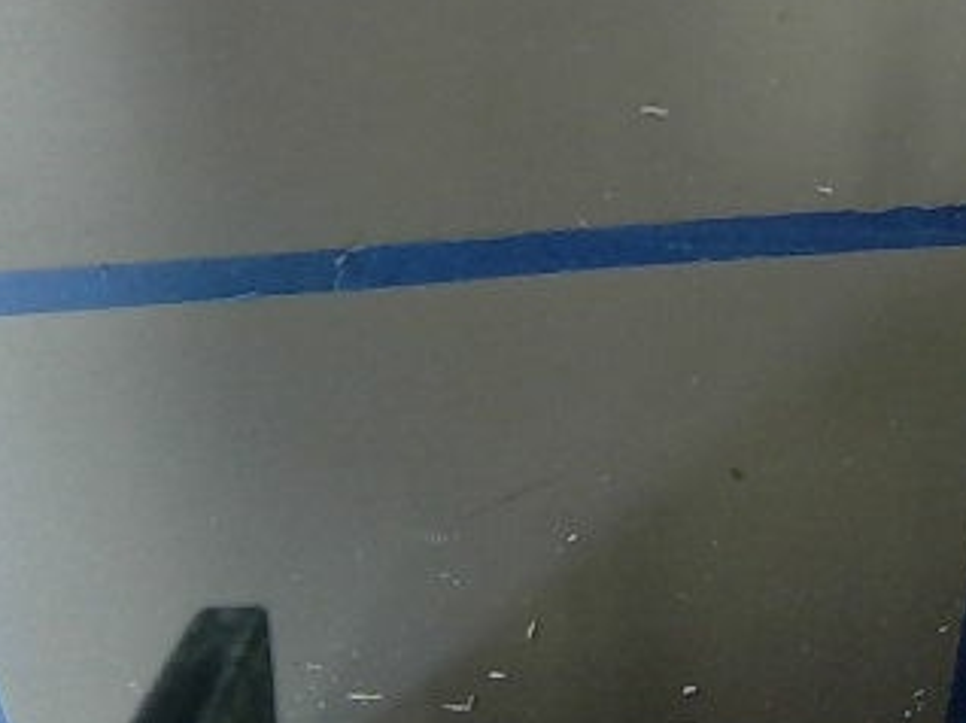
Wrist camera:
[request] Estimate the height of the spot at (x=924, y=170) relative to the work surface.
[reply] 0.0 centimetres
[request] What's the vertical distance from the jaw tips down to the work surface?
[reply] 12.2 centimetres
